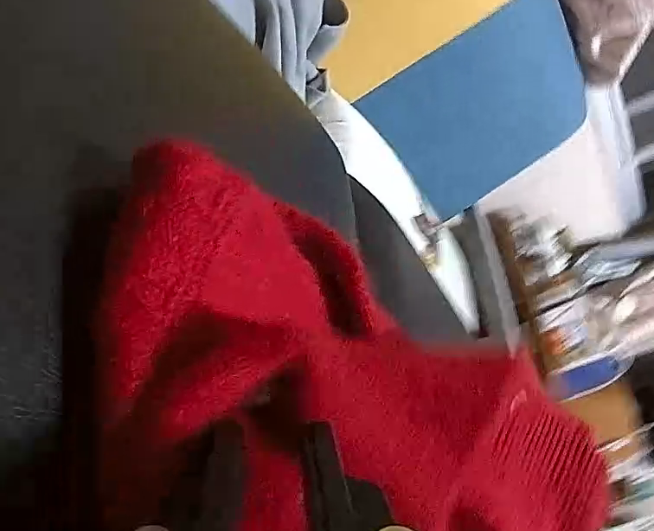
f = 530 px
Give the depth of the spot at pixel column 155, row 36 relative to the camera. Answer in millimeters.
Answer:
Approx. 222 mm
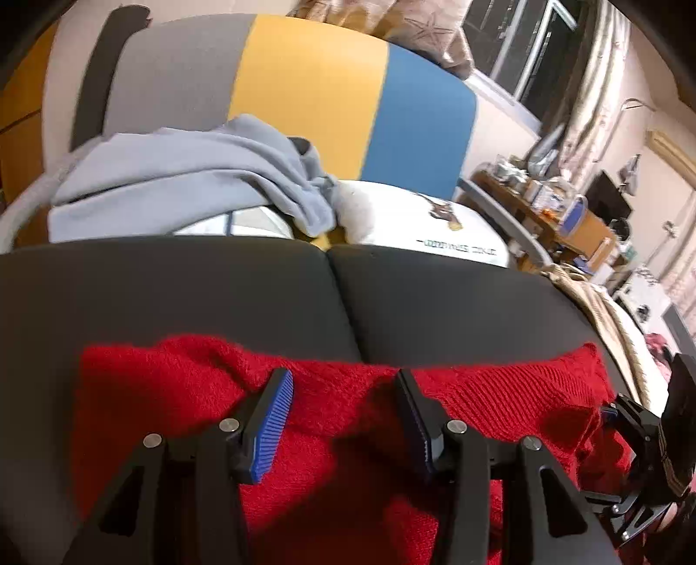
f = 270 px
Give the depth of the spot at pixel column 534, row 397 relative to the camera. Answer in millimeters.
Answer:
Approx. 125 mm
